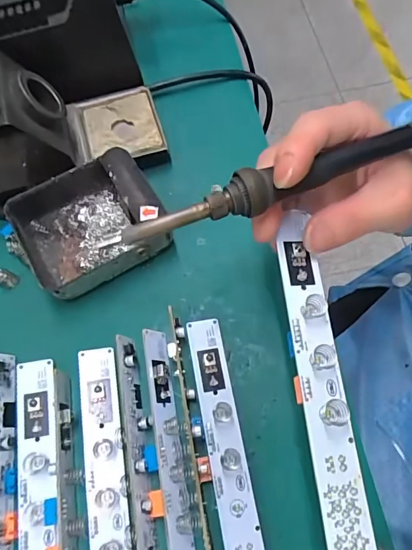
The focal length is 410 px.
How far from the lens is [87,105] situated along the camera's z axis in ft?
1.120

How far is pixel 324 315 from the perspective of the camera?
0.680 feet

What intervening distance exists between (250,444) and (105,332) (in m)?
0.121

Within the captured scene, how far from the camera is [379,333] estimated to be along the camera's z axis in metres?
0.405

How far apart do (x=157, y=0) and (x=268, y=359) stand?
330 mm

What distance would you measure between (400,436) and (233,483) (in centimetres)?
18.5

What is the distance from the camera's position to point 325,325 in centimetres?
20.5

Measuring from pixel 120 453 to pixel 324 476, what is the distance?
121 mm

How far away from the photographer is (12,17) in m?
0.287

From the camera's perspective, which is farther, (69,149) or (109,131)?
(109,131)

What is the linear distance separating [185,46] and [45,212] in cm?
22.0

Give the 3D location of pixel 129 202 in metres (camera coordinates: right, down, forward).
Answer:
(-0.051, -0.049, 0.282)

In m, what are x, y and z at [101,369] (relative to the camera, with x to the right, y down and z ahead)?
(-0.065, 0.059, 0.263)

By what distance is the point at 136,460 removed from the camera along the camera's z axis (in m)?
0.234

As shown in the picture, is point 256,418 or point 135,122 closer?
point 256,418

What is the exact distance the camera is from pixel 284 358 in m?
0.267

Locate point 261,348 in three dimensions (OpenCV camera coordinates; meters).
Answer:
(0.037, 0.048, 0.270)

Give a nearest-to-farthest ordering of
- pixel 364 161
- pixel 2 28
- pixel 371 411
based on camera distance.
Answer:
pixel 364 161
pixel 2 28
pixel 371 411

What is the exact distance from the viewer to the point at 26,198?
11.69 inches

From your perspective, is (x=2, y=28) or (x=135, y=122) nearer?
(x=2, y=28)

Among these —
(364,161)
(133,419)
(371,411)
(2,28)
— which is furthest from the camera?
(371,411)

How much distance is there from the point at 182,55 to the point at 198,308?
0.268 m

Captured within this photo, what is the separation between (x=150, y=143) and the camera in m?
0.324
